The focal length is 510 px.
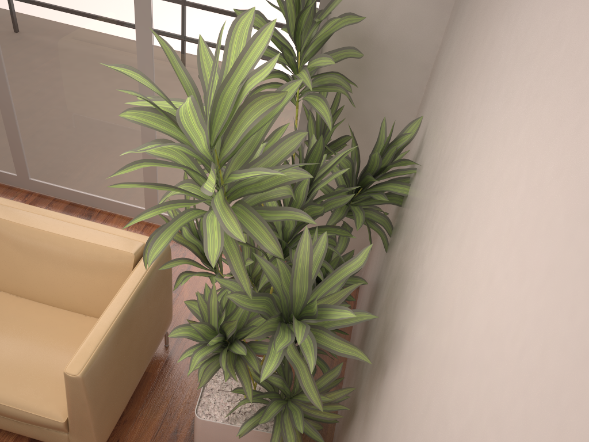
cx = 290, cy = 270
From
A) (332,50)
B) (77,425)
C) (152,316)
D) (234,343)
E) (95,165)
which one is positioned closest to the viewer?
(234,343)

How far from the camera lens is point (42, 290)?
256 cm

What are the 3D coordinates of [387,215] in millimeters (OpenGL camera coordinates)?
(574, 324, -3000)

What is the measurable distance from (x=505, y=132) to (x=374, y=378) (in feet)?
3.60

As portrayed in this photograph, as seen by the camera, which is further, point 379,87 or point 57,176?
point 57,176

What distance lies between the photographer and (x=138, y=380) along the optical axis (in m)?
2.62

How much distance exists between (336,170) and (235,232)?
4.14ft

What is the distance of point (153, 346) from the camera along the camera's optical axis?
271 centimetres

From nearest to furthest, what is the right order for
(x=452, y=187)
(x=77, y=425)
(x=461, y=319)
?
(x=461, y=319), (x=452, y=187), (x=77, y=425)

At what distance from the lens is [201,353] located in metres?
1.87

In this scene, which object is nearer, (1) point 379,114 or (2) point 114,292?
(2) point 114,292

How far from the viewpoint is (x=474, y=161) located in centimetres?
123

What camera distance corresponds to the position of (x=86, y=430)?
7.18 feet

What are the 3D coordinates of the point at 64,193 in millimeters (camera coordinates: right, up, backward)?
(-1706, 583, -3831)

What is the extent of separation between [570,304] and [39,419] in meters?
2.23

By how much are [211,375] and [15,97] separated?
2.59m

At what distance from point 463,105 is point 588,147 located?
39.0 inches

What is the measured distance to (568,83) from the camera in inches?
30.5

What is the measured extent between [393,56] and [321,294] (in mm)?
1664

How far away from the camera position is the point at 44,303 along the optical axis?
262cm

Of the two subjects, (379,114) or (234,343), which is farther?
(379,114)

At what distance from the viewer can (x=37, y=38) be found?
3.08 m

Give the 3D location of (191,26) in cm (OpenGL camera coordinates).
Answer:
(-55, 136, -283)
